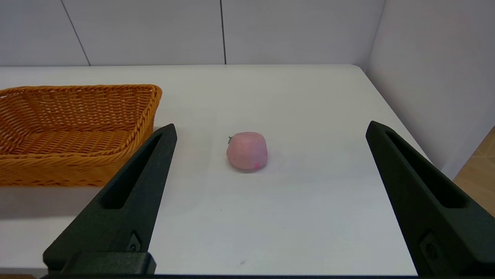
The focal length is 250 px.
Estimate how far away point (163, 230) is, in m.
0.32
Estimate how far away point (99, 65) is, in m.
0.70
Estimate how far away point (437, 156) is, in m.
0.43
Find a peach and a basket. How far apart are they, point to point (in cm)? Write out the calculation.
Peach: pixel (246, 149), depth ≈ 38.2 cm
Basket: pixel (76, 129), depth ≈ 48.4 cm
Difference across the image ≈ 33.2 cm
Depth difference = 48.4 - 38.2 = 10.2 cm
Straight-line distance = √(difference across the image² + depth difference²) = √(33.2² + 10.2²) = 34.7 cm
